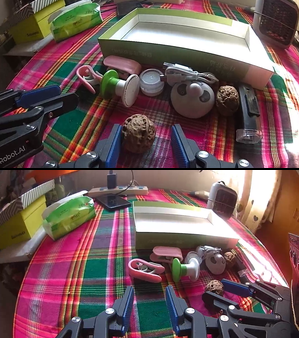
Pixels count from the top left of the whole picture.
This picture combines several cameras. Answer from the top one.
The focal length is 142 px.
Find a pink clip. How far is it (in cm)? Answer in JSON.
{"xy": [86, 76], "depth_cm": 17.9}
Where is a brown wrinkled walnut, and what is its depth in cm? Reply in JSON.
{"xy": [138, 133], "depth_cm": 10.5}
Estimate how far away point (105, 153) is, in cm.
7.9
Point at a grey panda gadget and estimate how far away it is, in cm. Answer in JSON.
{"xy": [192, 99], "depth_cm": 13.1}
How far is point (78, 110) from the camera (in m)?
0.155
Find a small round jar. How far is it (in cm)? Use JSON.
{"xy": [151, 81], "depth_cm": 15.0}
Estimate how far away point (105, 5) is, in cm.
47.1
